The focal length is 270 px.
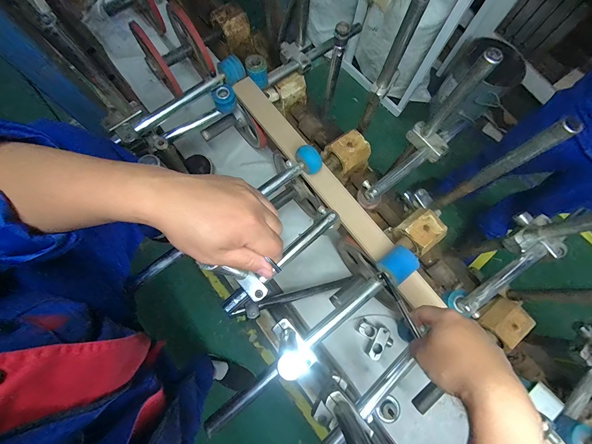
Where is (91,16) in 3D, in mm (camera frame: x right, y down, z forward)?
(-803, -809, 1053)

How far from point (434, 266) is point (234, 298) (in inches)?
19.84

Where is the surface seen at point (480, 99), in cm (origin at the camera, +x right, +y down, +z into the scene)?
(100.1, -66.3, 145.0)

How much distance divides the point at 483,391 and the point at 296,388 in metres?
0.353

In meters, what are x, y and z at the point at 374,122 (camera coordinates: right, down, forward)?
(0.526, -0.667, 1.788)

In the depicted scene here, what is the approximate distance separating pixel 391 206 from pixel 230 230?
0.585 metres

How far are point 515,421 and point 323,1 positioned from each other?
1.952 m

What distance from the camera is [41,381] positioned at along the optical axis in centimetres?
17.5

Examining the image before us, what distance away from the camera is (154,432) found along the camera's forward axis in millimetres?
255

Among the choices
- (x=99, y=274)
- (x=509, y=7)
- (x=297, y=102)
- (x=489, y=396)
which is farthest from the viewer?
(x=509, y=7)

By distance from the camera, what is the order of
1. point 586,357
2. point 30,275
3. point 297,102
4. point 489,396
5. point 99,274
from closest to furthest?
point 489,396 → point 30,275 → point 99,274 → point 586,357 → point 297,102

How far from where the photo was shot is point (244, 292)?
0.450m

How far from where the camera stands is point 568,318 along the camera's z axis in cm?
62.8

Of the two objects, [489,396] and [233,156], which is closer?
[489,396]

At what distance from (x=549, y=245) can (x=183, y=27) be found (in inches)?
39.22

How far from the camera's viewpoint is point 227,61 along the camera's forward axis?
0.553 meters

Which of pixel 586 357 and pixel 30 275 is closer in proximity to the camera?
pixel 30 275

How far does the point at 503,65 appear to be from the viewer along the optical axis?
148.6 cm

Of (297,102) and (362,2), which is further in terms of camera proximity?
(362,2)

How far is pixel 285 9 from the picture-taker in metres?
0.738

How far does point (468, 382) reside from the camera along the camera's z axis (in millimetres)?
244

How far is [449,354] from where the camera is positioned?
26.8 cm

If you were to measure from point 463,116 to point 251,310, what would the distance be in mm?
1606
